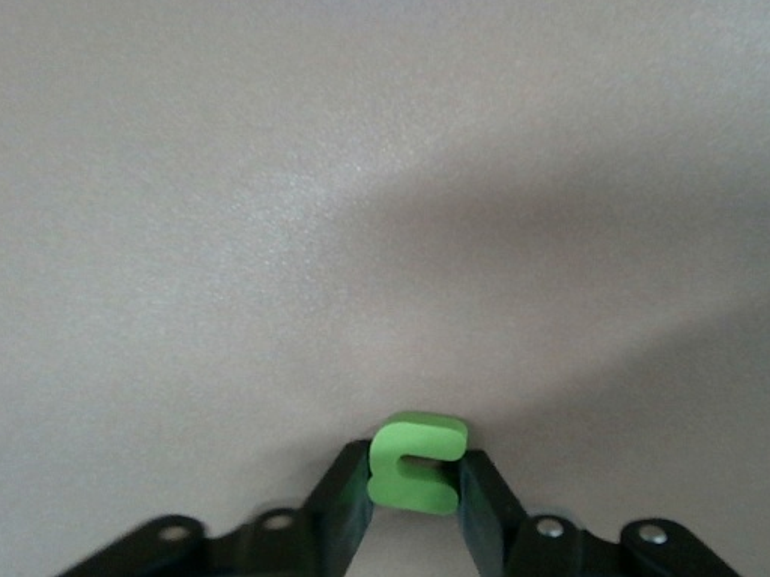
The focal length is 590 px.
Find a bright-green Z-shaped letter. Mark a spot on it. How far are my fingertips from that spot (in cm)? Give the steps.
Where the fingertips would meet: pixel (416, 494), depth ≈ 16.4 cm
Bright-green Z-shaped letter: pixel (403, 484), depth ≈ 14.7 cm
Forward = object depth - fingertip depth = 14.7 - 16.4 = -1.7 cm
Right of the fingertips ≈ -0.2 cm
Down from the fingertips ≈ -0.9 cm
Straight-line distance = √(forward² + right² + down²) = √((-1.7)² + (-0.2)² + (-0.9)²) = 1.9 cm
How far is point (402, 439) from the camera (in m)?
0.146
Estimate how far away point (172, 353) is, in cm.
15.6
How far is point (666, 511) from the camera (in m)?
0.153
